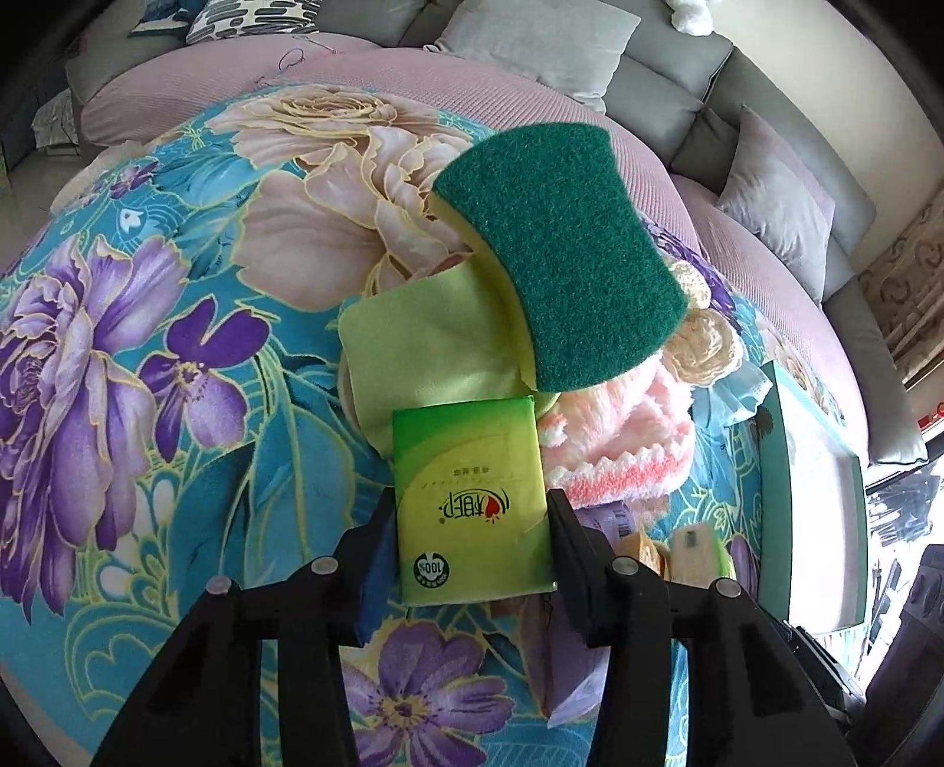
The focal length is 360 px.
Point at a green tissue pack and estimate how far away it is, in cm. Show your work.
Pixel: (473, 534)
Endpoints: (397, 509), (544, 494)
Apparent size = sqrt((544 - 397)^2 + (509 - 494)^2) = 148 px
Real size: about 4.4 cm
Depth = focal length * real size / apparent size = 360 * 4.4 / 148 = 10.7 cm
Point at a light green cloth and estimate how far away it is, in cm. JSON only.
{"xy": [434, 339], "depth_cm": 13.1}
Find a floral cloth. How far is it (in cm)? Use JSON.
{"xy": [178, 441], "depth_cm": 10.5}
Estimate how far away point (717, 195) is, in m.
0.636
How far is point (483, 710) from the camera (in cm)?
10.0
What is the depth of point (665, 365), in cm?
17.5
